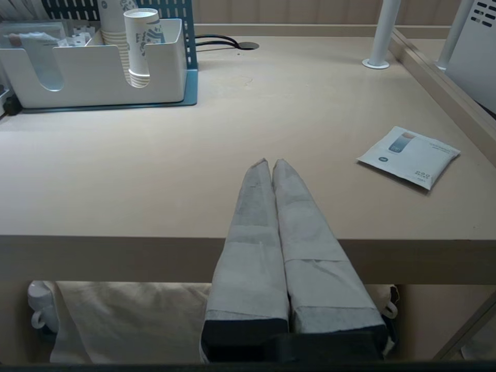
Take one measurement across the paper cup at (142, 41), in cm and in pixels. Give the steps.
Real span ≈ 5.5 cm
Opposite edges: (128, 43), (164, 39)
Span in the image = √((164 − 128)² + (43 − 39)²) = 36 px
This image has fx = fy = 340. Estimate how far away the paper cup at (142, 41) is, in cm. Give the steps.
Distance from the camera = focal length × real span ÷ span in the image = 340 × 5.5 ÷ 36 = 51.9 cm
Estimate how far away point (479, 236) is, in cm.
36.1
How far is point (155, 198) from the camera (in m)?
0.406
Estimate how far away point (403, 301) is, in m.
0.690
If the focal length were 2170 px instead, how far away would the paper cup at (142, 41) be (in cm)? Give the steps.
Distance from the camera = focal length × real span ÷ span in the image = 2170 × 5.5 ÷ 36 = 331.5 cm
